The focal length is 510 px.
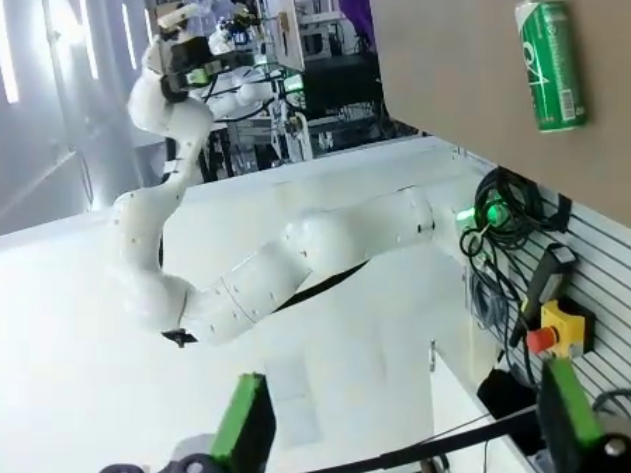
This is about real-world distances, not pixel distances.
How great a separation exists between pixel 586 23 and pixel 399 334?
1.005 m

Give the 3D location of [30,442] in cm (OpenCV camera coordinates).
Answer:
(-91.3, 65.4, 135.8)

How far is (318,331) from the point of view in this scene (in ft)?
4.209

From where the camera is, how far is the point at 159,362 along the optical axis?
51.11 inches

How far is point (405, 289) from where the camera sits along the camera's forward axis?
4.182ft

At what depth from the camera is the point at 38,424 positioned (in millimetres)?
1341

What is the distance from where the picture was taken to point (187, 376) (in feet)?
4.315

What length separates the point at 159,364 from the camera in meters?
1.300

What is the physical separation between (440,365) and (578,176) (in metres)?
0.875

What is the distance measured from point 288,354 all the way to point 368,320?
22.3cm

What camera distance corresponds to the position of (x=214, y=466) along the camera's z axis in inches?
4.07

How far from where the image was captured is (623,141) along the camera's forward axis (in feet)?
1.378

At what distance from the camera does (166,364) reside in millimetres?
1301

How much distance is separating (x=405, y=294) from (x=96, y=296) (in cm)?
79.4

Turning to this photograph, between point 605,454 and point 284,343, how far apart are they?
4.008 feet

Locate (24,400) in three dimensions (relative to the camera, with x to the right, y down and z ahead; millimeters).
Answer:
(-882, 495, 1317)

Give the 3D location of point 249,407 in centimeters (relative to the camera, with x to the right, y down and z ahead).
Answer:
(-1.7, 4.4, 12.7)

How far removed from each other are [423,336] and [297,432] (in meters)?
0.454
